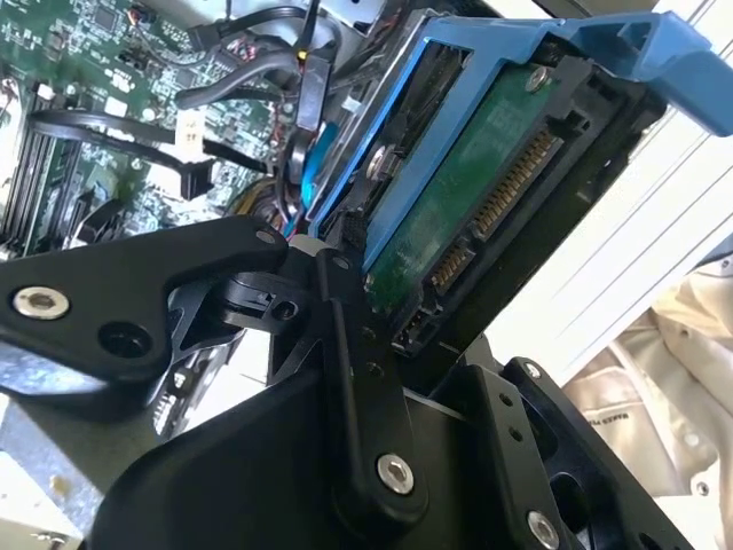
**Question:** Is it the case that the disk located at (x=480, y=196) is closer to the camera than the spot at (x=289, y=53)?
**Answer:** yes

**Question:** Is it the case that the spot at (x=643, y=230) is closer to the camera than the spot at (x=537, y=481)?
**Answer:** no

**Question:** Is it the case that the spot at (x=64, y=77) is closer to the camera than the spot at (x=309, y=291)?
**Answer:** no

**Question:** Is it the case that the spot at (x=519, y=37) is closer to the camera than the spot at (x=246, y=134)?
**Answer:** yes

